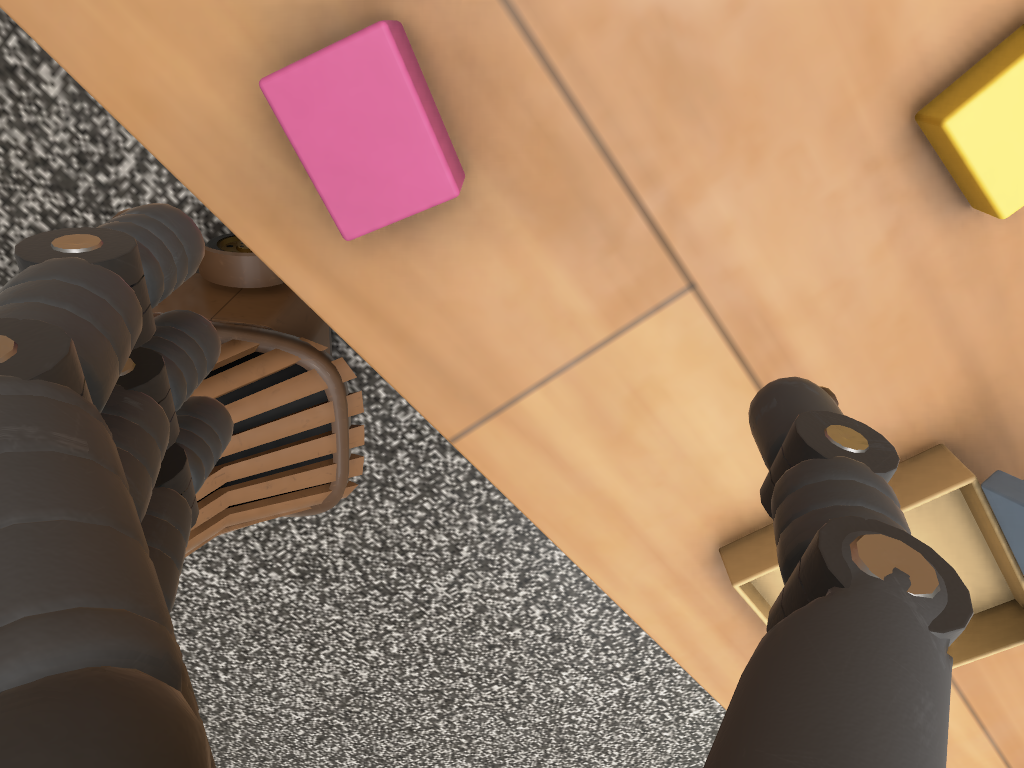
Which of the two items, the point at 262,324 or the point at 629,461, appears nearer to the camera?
the point at 629,461

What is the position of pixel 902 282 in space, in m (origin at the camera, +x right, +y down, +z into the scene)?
(0.161, -0.042, 0.243)

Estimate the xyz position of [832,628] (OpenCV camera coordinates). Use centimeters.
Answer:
(4.1, 3.2, 7.7)

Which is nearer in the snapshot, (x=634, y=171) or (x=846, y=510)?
(x=846, y=510)

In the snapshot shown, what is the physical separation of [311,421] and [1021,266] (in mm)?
796

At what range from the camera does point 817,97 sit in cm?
20.8

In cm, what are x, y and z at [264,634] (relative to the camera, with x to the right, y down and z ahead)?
(-66.0, 66.8, 157.9)

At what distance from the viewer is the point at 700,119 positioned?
0.212 meters

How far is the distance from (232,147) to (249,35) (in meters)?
0.038

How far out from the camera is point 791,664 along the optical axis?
7.4cm

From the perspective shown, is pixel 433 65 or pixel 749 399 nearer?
pixel 433 65

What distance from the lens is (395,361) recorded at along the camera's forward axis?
26.5 centimetres

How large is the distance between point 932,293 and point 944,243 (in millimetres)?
21

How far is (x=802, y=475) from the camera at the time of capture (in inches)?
4.29

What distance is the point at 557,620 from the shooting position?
1.539 metres

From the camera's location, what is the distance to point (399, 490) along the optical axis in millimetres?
1310

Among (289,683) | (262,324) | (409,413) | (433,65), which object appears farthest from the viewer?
(289,683)

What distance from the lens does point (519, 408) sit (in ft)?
0.911

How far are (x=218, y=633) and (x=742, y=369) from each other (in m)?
1.720

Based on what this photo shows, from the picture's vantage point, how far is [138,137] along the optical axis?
21.7 centimetres

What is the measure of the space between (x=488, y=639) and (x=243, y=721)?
85.7cm

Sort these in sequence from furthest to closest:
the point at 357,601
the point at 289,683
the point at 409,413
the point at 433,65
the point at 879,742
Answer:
the point at 289,683 → the point at 357,601 → the point at 409,413 → the point at 433,65 → the point at 879,742

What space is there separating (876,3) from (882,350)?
13.6 centimetres
